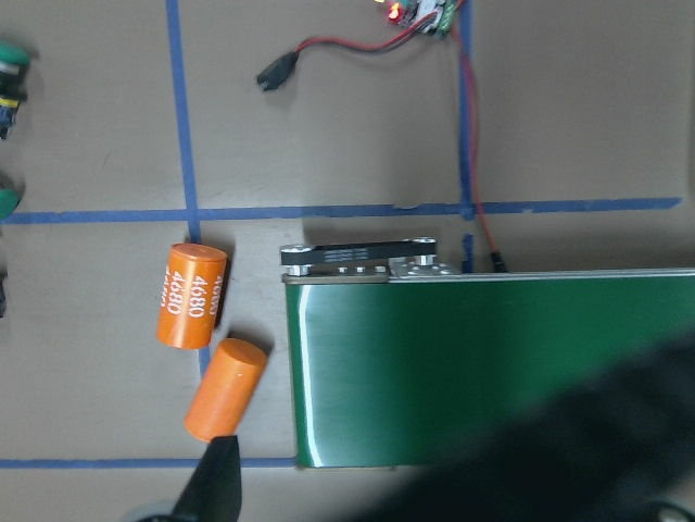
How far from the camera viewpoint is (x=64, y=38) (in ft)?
1.377

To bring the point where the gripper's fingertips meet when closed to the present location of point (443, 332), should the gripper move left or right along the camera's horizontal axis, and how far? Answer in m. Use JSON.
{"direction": "right", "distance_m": 0.059}

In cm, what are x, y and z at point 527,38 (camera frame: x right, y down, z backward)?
(14.6, -18.5, -41.5)

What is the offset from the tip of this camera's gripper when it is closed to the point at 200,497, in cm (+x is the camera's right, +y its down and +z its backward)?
(-4.6, -0.5, 4.8)

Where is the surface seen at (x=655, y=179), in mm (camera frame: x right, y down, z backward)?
(263, -72, -433)

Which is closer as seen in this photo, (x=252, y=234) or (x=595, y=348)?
(x=595, y=348)

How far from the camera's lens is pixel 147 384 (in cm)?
47.3

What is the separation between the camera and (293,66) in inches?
16.51

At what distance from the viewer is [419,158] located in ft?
1.418

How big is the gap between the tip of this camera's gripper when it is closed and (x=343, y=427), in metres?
0.250

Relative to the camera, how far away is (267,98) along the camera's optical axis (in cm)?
42.6

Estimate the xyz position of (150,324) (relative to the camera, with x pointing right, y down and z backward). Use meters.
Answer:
(-0.184, 0.057, -0.463)

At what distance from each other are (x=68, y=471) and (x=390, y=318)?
0.360m

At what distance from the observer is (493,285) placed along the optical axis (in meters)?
0.377

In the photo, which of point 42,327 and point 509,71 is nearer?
point 509,71

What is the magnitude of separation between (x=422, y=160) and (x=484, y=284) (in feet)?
0.407

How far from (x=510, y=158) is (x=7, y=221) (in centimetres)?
44.6

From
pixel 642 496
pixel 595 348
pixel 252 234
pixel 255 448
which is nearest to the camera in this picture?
pixel 642 496

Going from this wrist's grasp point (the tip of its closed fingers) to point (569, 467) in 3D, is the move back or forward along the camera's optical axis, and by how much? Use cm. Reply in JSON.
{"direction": "back", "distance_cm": 3.0}

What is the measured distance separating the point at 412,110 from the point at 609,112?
0.547 ft

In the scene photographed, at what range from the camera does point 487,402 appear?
1.293 feet

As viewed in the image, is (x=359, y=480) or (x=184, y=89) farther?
(x=359, y=480)

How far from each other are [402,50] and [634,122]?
0.206m

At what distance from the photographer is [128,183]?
0.440 metres

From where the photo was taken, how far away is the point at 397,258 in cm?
40.0

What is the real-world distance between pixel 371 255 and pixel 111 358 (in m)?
0.268

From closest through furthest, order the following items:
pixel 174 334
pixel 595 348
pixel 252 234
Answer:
pixel 595 348 → pixel 174 334 → pixel 252 234
